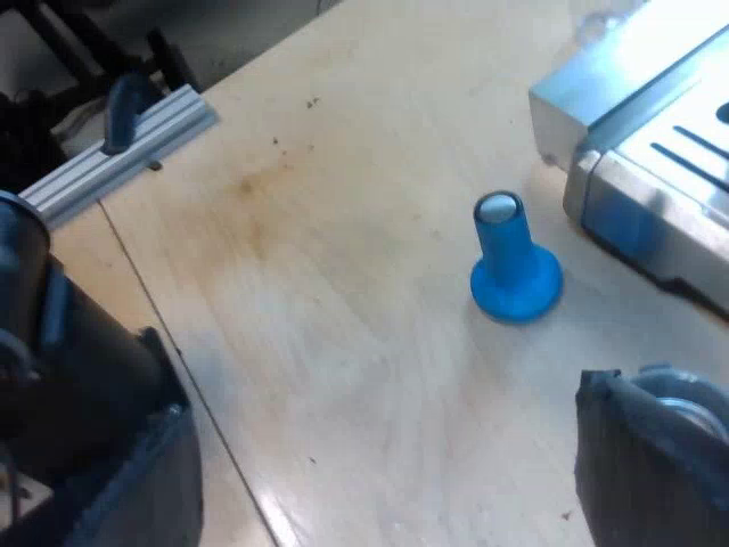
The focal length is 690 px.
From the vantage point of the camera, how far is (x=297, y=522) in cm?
36.0

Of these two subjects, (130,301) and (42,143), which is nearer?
(130,301)

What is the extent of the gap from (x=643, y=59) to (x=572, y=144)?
0.195 feet

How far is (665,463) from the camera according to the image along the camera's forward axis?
8.4 centimetres

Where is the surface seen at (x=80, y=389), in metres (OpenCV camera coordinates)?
(-0.145, 0.051, 0.345)

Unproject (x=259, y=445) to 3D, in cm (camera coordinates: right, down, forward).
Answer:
(-6.5, 9.0, 39.3)

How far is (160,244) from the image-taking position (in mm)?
517

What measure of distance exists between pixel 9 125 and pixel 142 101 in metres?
1.218

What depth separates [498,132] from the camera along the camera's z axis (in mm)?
474

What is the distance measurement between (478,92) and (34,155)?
1434 millimetres

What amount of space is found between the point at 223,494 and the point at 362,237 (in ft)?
0.592

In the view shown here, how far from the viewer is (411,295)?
16.48 inches

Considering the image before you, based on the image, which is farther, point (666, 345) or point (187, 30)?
point (187, 30)

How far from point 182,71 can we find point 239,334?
1.455m

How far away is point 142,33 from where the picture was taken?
1.983 metres

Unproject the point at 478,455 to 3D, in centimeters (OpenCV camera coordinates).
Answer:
(5.2, 8.5, 35.0)

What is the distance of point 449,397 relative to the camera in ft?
1.223

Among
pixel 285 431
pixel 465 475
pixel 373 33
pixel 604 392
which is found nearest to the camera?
pixel 604 392

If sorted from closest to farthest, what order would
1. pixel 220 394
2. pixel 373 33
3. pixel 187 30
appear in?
1. pixel 220 394
2. pixel 373 33
3. pixel 187 30

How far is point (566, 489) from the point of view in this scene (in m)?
0.328

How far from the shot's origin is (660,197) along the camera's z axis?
335 millimetres

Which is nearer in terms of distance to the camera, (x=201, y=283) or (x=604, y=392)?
(x=604, y=392)

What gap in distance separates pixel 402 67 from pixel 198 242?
0.687 feet
